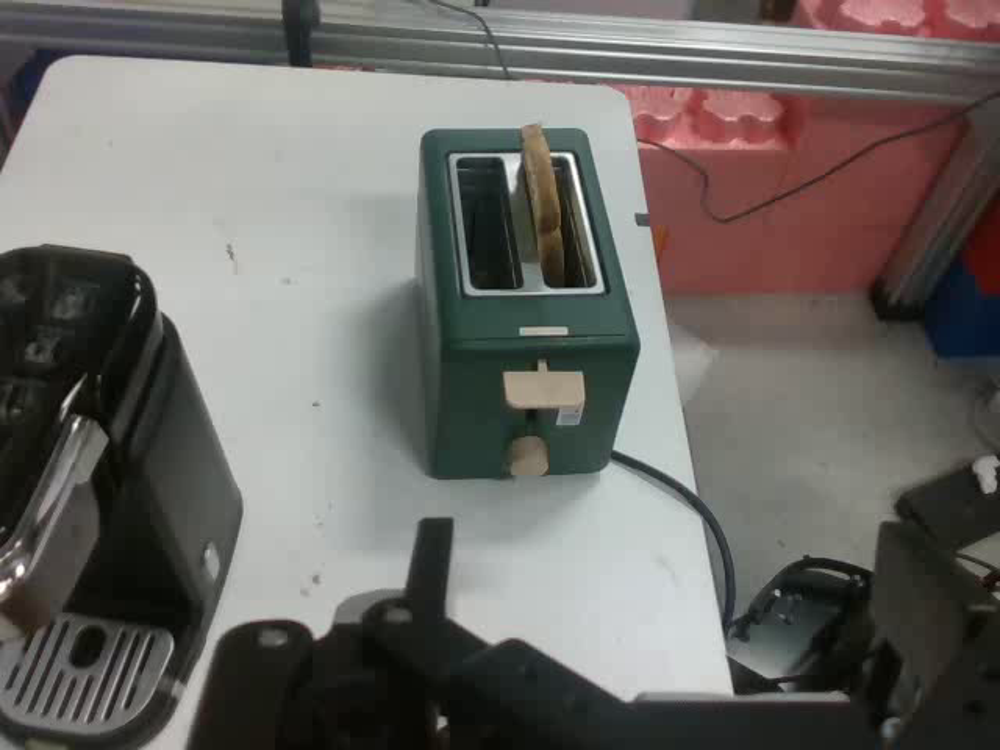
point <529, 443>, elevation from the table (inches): 2.4
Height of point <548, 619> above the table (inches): 0.0
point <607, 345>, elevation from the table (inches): 6.3
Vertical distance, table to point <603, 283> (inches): 6.6
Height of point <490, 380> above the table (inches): 5.1
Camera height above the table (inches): 23.5
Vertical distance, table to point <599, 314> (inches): 6.5
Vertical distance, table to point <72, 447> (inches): 9.6
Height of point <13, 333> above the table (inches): 10.2
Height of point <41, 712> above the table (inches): 1.7
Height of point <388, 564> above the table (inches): 0.0
